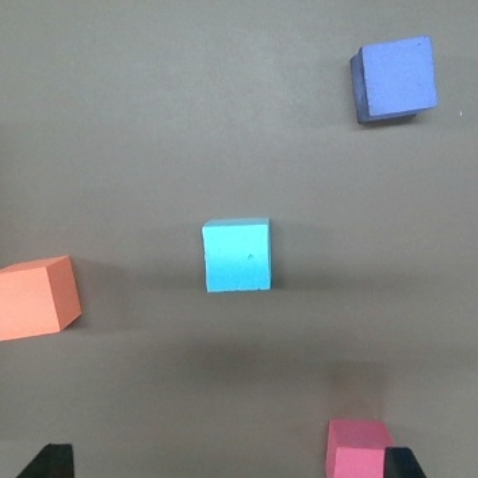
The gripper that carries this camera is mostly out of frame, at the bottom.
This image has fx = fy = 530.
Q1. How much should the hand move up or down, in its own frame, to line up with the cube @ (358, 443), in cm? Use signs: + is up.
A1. -14.8

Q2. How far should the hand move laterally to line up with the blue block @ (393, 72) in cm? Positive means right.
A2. 11.8

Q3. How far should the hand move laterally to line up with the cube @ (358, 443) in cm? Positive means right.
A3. 10.2

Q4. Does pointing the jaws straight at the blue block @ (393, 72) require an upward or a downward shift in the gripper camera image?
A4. up

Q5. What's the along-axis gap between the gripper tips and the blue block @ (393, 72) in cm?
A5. 29.4

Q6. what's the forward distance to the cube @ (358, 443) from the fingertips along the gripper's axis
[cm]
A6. 33.9

